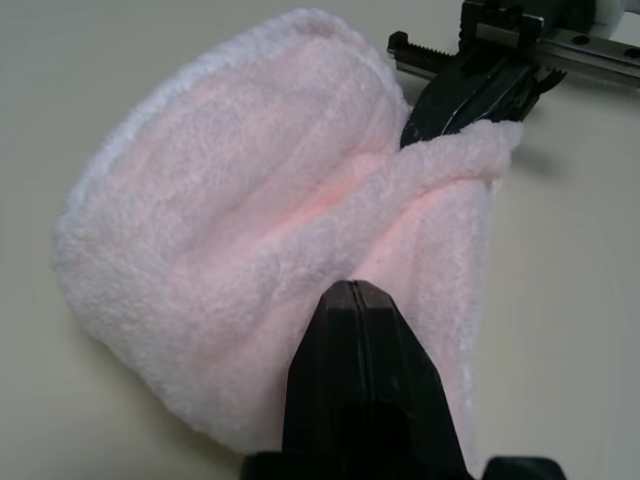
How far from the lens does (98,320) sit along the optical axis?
0.10 meters

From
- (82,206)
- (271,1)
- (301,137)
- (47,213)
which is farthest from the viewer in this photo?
(271,1)

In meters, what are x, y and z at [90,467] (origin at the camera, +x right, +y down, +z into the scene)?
(-0.064, 0.063, 0.116)

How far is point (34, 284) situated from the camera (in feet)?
0.52

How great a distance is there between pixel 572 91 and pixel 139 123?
263 millimetres

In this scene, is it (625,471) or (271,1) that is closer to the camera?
(625,471)

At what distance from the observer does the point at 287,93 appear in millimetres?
139

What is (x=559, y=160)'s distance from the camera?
0.22 m

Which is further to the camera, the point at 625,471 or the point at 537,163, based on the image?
the point at 537,163

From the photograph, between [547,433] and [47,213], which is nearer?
[547,433]

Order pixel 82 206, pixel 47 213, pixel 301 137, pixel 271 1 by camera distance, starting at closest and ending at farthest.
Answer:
pixel 82 206, pixel 301 137, pixel 47 213, pixel 271 1

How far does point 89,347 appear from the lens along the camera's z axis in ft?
0.46

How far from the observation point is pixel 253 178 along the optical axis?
0.12 m

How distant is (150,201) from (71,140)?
14.7cm

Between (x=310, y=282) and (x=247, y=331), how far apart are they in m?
0.02

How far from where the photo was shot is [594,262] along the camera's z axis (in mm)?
176

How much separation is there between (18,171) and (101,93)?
7.5cm

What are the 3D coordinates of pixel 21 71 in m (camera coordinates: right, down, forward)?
(-0.188, -0.106, 0.267)

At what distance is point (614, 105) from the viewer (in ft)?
0.85

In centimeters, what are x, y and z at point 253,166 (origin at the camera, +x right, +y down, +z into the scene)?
(-1.9, -2.1, 12.3)

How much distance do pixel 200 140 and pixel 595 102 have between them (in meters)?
0.25

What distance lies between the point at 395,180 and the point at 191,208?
0.07m

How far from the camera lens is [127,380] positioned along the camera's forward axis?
13.4cm
